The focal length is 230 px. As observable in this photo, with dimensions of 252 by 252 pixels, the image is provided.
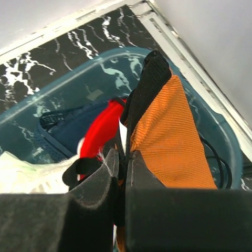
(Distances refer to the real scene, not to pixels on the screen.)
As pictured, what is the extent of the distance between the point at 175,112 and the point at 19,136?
250 millimetres

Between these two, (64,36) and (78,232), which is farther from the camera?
(64,36)

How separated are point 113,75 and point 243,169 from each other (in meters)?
0.257

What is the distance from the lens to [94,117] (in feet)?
1.014

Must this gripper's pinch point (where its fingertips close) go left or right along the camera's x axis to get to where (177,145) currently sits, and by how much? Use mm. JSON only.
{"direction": "right", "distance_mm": 35}

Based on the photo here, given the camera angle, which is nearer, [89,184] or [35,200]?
[35,200]

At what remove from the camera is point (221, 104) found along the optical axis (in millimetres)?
398

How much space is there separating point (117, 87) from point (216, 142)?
18.6cm

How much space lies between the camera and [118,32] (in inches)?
16.90

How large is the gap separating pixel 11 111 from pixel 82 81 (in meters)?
0.098

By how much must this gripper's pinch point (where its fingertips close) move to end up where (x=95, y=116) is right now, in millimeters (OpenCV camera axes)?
(-40, -31, 160)

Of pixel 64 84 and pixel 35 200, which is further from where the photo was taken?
pixel 64 84

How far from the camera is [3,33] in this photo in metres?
0.402

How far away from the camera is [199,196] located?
3.3 cm

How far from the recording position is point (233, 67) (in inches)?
14.19

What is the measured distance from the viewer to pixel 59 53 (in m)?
0.416

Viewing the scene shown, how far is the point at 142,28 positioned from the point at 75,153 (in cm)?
27.0

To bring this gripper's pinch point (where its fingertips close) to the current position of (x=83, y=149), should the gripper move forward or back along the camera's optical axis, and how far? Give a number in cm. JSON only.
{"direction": "forward", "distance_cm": 10.9}

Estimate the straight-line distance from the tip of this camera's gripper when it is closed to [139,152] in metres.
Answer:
0.015

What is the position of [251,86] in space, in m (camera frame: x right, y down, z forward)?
(0.197, -0.062, 0.346)

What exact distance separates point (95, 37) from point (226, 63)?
0.238m

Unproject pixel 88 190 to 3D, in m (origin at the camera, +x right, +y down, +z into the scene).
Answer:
(-0.013, 0.023, 0.081)

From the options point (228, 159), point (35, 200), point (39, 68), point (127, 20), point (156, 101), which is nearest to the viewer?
point (35, 200)

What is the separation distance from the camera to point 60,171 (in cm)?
28.7

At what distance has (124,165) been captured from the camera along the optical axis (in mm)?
123

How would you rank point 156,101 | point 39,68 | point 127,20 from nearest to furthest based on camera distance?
point 156,101 < point 39,68 < point 127,20

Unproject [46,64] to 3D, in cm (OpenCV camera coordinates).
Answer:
(-14.0, -10.8, 40.9)
